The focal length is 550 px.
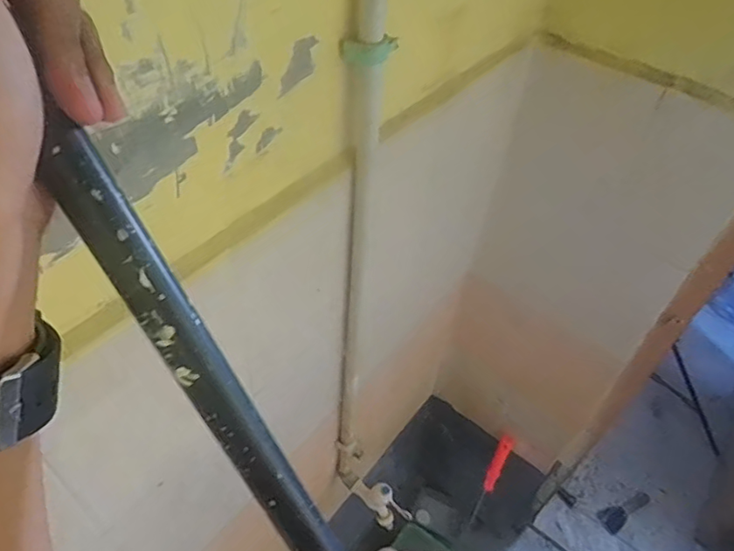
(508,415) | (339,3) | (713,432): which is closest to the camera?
(339,3)

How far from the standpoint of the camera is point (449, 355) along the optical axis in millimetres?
1349

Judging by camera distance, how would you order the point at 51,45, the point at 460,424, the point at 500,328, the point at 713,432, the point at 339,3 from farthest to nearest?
the point at 713,432
the point at 460,424
the point at 500,328
the point at 339,3
the point at 51,45

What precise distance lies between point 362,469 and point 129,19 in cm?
135.0

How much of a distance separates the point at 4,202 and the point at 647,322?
112.5cm

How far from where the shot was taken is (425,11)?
32.66 inches

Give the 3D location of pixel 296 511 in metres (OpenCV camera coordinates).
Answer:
(-0.029, 0.097, 0.224)

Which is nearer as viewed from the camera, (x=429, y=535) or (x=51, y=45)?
(x=51, y=45)

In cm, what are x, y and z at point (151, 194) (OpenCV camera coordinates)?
(-15.2, -5.7, 38.5)

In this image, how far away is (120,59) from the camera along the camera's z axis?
0.32 m

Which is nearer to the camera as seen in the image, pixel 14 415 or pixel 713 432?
pixel 14 415

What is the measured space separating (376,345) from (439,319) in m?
0.18

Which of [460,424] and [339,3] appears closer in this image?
[339,3]

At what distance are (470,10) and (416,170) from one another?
0.33 metres

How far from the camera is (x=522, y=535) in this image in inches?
70.69

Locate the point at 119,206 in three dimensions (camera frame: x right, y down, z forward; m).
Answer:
(-0.079, -0.022, 0.174)

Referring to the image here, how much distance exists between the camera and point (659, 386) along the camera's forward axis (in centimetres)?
206.5

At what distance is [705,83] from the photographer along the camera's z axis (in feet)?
2.34

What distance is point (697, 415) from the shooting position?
203.6cm

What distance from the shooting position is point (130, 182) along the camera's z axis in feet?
1.19

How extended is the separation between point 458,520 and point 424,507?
119 millimetres

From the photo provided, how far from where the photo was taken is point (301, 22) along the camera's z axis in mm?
419

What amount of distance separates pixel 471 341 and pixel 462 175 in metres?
0.45
